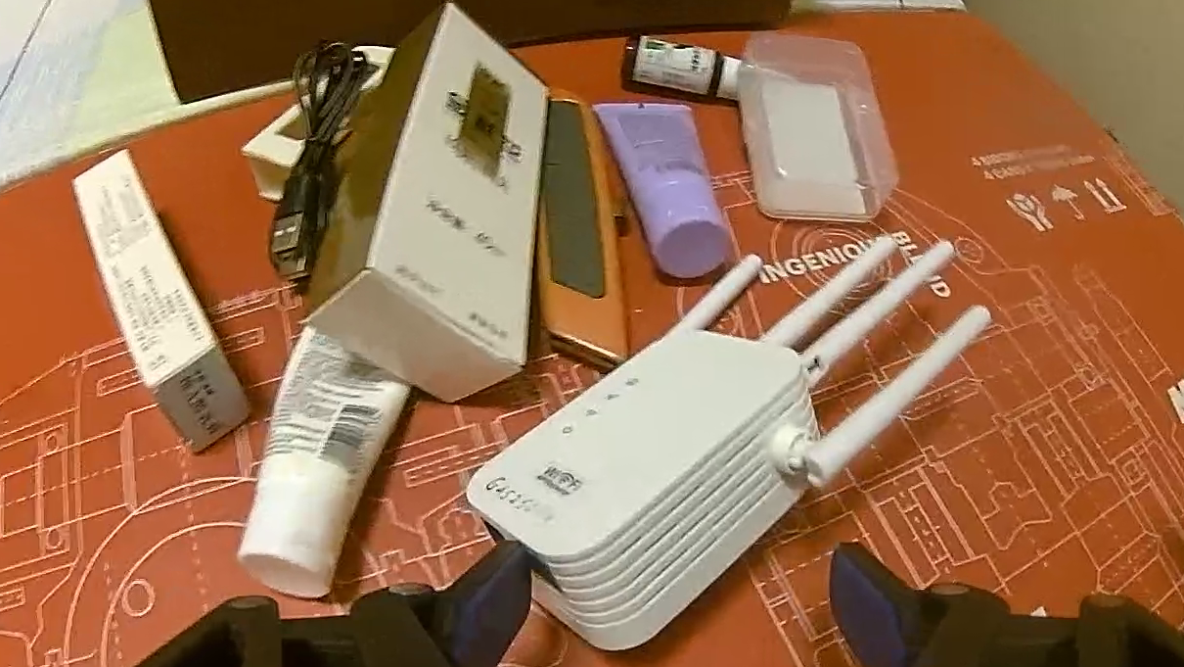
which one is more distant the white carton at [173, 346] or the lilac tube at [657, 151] the lilac tube
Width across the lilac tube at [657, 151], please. about 3 centimetres
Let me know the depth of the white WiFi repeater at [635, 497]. about 16 centimetres
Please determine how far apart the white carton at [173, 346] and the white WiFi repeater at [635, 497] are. about 15 centimetres
